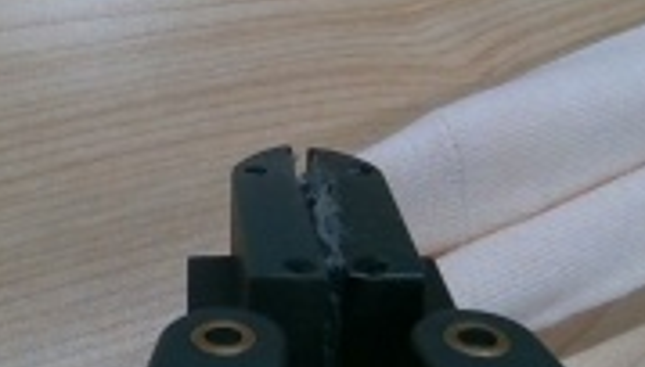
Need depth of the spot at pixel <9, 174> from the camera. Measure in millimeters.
128 mm
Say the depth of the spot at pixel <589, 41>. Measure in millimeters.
179 mm
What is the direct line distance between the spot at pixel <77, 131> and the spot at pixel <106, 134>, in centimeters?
0.5 cm
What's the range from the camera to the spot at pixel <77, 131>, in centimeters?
13.6 cm
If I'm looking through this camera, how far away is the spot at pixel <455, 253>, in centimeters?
13.1 cm
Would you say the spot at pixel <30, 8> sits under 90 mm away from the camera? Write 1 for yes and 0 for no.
0
